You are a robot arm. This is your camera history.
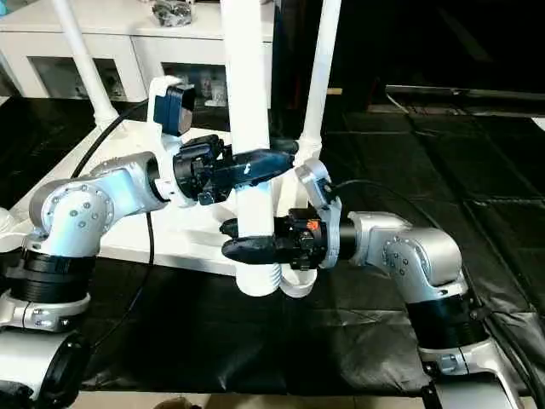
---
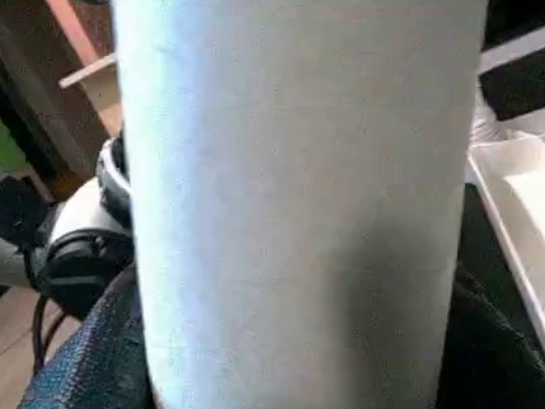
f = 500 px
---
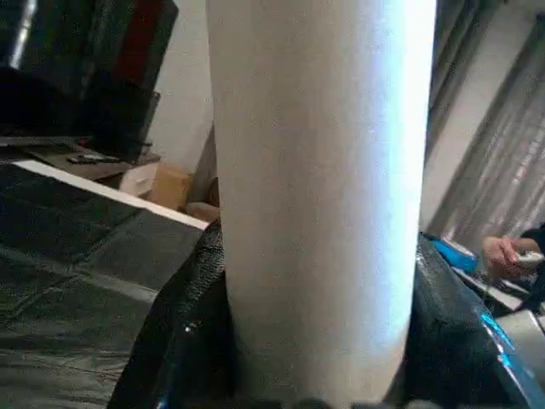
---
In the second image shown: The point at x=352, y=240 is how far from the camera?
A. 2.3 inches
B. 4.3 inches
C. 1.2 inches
A. 2.3 inches
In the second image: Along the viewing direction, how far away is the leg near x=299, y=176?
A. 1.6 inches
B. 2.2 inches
B. 2.2 inches
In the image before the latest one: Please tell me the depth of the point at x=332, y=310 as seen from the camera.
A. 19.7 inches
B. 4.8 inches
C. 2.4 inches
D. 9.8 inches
C. 2.4 inches
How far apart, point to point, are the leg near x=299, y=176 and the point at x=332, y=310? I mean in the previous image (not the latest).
0.7 inches
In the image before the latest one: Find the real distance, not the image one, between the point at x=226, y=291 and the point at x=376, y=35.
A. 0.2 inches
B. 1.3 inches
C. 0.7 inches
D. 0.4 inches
B. 1.3 inches
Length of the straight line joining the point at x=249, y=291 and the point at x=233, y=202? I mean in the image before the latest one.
0.4 inches
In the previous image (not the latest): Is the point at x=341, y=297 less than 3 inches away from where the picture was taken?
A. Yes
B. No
A. Yes
